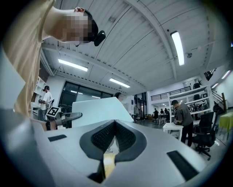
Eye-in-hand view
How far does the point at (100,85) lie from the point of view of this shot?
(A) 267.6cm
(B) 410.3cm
(B)
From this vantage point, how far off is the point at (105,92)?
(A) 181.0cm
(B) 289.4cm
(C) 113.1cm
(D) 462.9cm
(D)
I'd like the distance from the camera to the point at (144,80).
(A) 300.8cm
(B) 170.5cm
(A)
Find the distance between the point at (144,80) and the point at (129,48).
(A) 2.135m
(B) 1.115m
(A)
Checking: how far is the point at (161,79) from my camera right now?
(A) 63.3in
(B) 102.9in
(B)
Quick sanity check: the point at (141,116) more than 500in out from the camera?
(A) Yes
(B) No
(B)
